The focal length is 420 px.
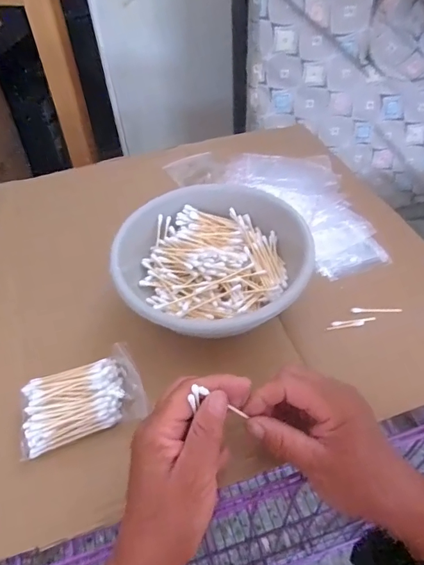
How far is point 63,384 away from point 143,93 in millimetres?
896

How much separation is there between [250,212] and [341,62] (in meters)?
0.410

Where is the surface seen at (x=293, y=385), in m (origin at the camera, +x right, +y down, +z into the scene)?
(0.057, 0.072, 0.296)

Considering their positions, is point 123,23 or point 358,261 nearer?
point 358,261

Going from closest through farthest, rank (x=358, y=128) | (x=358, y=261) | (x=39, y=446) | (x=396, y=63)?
(x=39, y=446) → (x=358, y=261) → (x=396, y=63) → (x=358, y=128)

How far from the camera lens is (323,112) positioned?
2.541 ft

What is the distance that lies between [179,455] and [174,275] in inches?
7.99

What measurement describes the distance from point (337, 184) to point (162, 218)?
0.242 meters

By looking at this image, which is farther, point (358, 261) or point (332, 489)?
point (358, 261)

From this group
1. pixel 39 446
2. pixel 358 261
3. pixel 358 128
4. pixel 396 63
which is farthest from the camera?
pixel 358 128

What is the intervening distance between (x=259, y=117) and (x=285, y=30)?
0.488 ft

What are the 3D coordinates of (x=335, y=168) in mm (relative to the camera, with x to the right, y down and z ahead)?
(174, -161, 591)

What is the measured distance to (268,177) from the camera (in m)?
0.560

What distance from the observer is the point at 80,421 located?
34.5 cm

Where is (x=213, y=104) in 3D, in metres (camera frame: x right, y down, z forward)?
(0.004, -0.440, 1.038)

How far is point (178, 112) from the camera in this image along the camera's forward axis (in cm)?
106.5

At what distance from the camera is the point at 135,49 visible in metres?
0.993

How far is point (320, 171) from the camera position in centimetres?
58.2

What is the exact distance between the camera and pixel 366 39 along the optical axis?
68.4 cm

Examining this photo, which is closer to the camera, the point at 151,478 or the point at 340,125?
the point at 151,478

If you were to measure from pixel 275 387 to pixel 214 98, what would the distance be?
2.950 feet

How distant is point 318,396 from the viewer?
291mm

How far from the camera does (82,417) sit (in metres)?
0.345
